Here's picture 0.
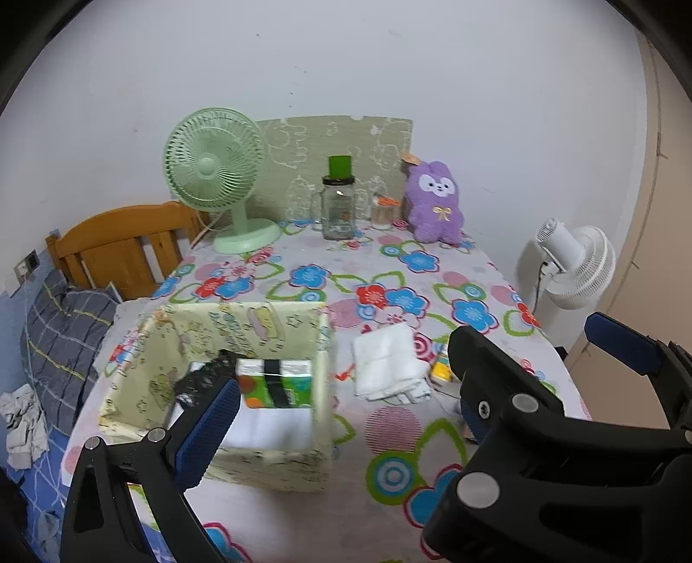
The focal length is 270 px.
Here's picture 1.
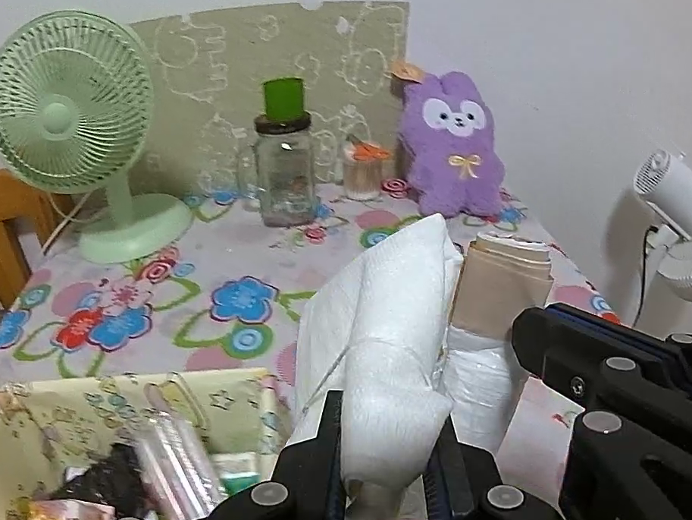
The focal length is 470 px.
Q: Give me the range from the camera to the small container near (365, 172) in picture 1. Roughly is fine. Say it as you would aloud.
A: six hundred forty-four millimetres
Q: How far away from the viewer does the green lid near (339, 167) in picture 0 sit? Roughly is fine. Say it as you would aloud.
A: five hundred four millimetres
